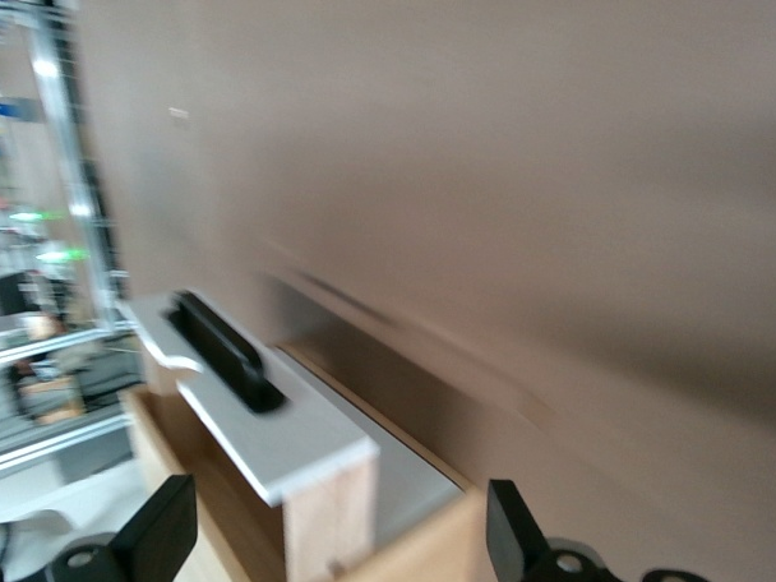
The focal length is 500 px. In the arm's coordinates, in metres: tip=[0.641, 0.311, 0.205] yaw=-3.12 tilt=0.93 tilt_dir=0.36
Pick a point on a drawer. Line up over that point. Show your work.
Drawer: at (419, 568)
Going straight down, the gripper lands at: (633, 324)
Gap right in the image ≈ -0.101 m
Gap up in the image ≈ -0.236 m
Image right, in the arm's axes = (cos(yaw), sin(yaw)) = (cos(-3.12), sin(-3.12)) = (-1.000, -0.022)
Image up, in the arm's axes = (-sin(yaw), cos(yaw)) = (0.022, -1.000)
Move = gap right · image right + gap up · image up = -0.101 · (-1.000, -0.022) + (-0.236) · (0.022, -1.000) = (0.096, 0.238) m
Target = tip + move = (0.641, 0.311) + (0.096, 0.238) = (0.737, 0.549) m
Length of the move = √(0.096² + 0.238²) = 0.257 m
Lined up before the move (within 0.02 m)? 0.257 ≥ 0.02, so no
